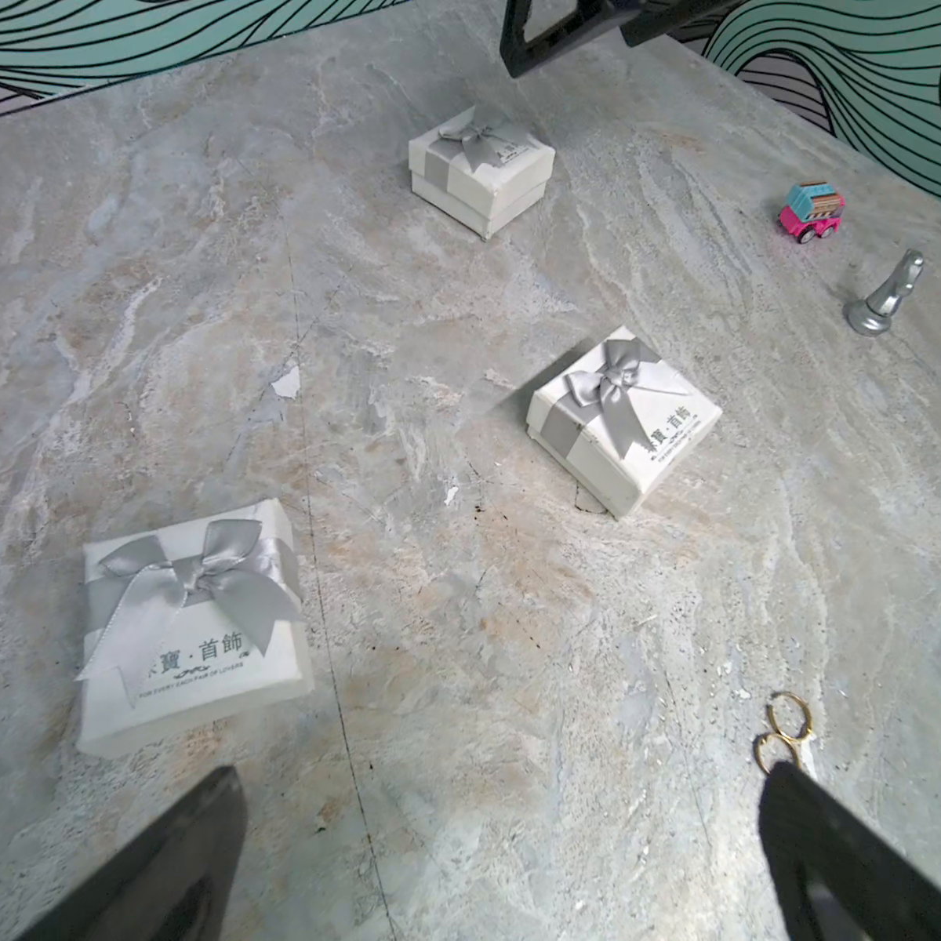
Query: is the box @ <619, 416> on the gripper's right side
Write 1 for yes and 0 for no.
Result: 1
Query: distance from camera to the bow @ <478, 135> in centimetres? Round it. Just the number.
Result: 37
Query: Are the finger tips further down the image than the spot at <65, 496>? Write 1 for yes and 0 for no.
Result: 1
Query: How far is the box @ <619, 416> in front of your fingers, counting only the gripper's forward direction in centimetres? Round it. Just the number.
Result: 19
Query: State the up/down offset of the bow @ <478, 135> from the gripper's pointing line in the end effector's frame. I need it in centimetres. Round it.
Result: up: 12
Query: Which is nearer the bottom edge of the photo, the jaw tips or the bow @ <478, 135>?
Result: the jaw tips
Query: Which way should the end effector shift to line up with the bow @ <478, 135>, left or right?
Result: left
